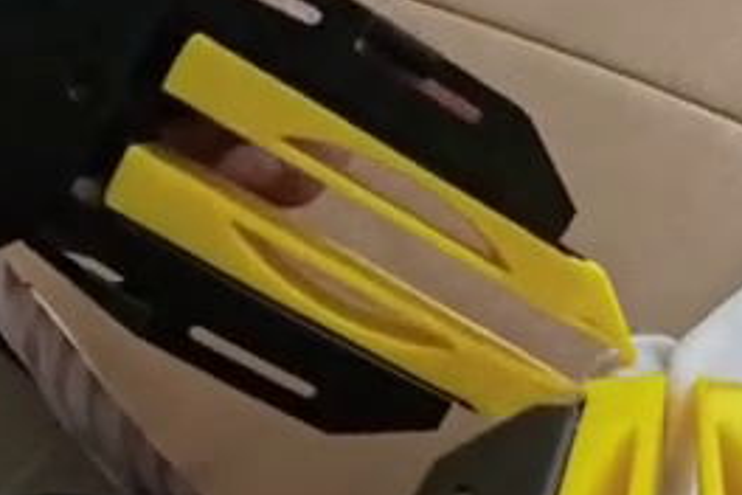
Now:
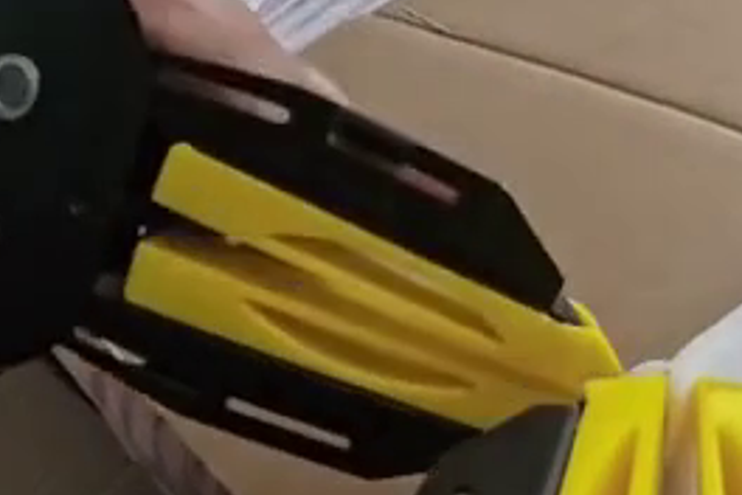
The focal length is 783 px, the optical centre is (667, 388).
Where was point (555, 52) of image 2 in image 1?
[520, 19]
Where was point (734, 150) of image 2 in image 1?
[704, 128]
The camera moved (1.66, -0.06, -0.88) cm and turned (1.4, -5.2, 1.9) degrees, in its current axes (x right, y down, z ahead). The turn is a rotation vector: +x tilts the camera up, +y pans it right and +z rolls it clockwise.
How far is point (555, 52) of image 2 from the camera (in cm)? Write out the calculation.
Match in image 1: (520, 19)
Lens distortion: too large to triangulate
Estimated depth ≈ 51.3 cm
